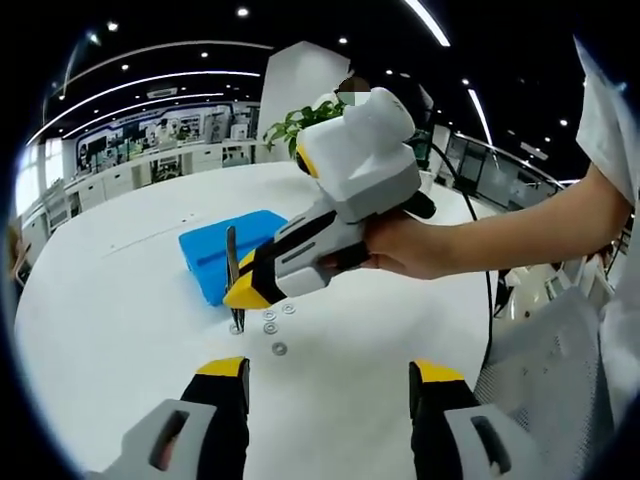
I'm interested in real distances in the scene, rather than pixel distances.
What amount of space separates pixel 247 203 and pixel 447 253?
49.8 centimetres

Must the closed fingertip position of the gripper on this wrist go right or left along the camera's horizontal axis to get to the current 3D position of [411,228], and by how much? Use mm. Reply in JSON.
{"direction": "right", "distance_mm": 53}

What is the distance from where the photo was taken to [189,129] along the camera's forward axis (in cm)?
319.3

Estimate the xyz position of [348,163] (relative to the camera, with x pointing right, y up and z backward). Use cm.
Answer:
(0.9, 5.3, -10.8)

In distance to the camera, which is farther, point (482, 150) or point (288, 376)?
point (482, 150)

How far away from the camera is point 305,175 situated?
2.754ft

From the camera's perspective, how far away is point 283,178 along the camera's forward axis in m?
0.757

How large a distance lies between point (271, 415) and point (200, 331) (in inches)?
4.86

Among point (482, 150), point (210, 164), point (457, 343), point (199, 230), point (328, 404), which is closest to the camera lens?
point (328, 404)

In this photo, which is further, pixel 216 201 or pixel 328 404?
pixel 216 201

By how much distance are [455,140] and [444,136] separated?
329mm

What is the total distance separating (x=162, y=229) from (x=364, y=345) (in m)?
0.463

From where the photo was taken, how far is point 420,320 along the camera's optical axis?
263mm

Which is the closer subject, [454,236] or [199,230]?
[454,236]

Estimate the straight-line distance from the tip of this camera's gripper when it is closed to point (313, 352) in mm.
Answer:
102

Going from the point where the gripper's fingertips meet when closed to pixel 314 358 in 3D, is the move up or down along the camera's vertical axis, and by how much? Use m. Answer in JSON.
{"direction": "down", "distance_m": 0.044}

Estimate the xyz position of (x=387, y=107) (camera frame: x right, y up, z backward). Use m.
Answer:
(0.030, 0.083, -0.090)

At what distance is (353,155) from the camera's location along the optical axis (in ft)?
0.350

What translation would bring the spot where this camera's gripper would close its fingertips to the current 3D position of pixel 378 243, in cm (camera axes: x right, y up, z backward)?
(2.8, 6.9, -2.4)

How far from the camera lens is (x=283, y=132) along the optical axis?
1.799ft

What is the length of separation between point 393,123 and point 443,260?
0.357 feet

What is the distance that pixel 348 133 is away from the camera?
10.3cm

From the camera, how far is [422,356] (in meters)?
0.215

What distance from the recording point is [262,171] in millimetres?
831

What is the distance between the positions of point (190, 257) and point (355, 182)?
22.2cm

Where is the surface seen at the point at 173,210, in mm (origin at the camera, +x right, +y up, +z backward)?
(-420, 130, -433)

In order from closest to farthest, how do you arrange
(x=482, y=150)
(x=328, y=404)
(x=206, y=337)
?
(x=328, y=404)
(x=206, y=337)
(x=482, y=150)
